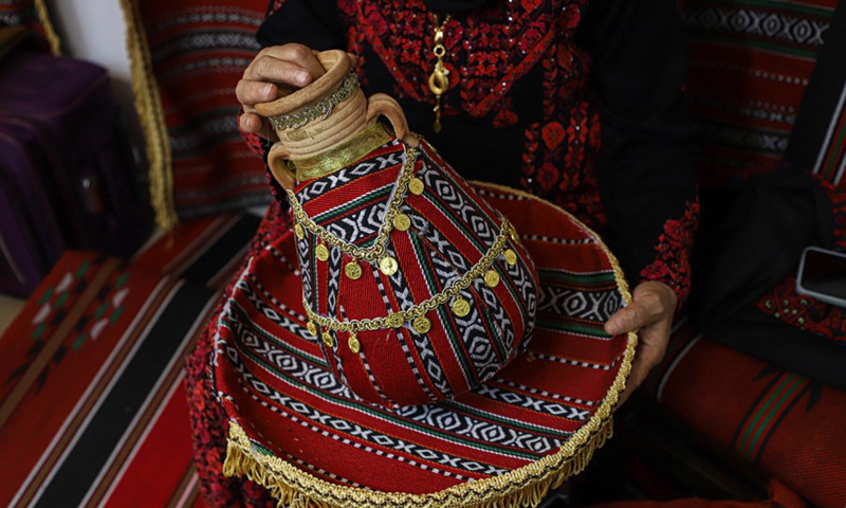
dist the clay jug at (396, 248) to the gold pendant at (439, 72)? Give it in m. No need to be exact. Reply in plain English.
The real-world distance between the clay jug at (396, 248) and the gold pendant at (439, 72) is approximately 0.34 m.
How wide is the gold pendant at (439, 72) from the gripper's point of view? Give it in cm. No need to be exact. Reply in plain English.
In reality, the gold pendant at (439, 72) is 2 cm wide.
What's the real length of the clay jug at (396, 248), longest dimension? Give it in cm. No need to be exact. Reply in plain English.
The real-world length of the clay jug at (396, 248) comes to approximately 28 cm.
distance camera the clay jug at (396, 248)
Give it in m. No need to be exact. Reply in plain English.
Looking through the camera, the clay jug at (396, 248) is about 0.88 m away.
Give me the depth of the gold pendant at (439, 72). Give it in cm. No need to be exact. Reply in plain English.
From where the picture was taken, the gold pendant at (439, 72) is about 116 cm away.
